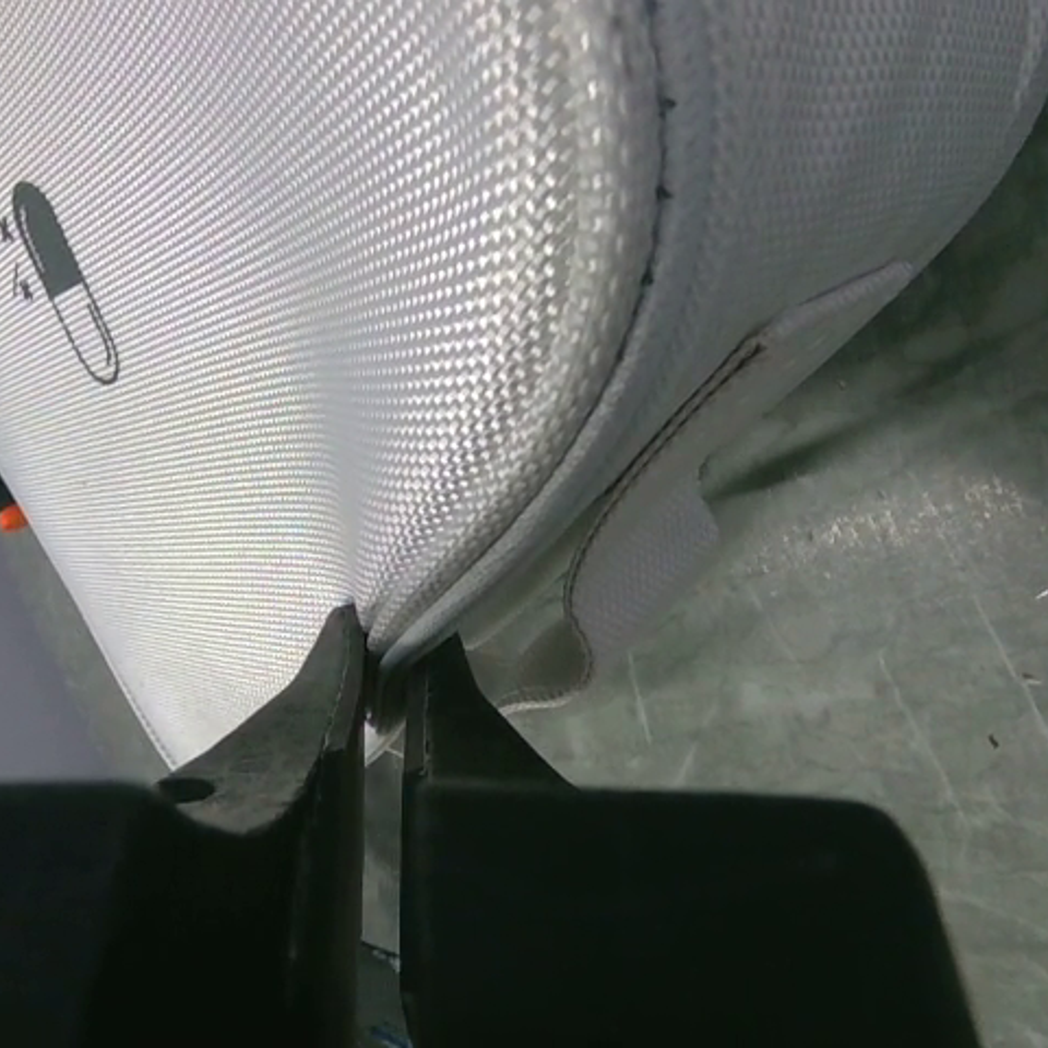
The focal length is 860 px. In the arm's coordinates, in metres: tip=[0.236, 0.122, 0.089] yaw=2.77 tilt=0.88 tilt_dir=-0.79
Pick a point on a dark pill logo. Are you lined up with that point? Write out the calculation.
Dark pill logo: pixel (36, 219)
Going straight down, the gripper lands at: (666, 478)
Error right in the picture ≈ -0.080 m
Error up in the picture ≈ 0.059 m
Picture right, in the arm's axes = (cos(yaw), sin(yaw)) = (cos(2.77), sin(2.77)) = (-0.932, 0.363)
Picture up, in the arm's axes = (-sin(yaw), cos(yaw)) = (-0.363, -0.932)
Move = error right * picture right + error up * picture up = -0.080 * (-0.932, 0.363) + 0.059 * (-0.363, -0.932) = (0.053, -0.084) m
Target = tip + move = (0.236, 0.122) + (0.053, -0.084) = (0.289, 0.038) m
Distance to move = sqrt(0.053^2 + (-0.084)^2) = 0.099 m
Lined up (within 0.02 m)? 0.099 >= 0.02, so no
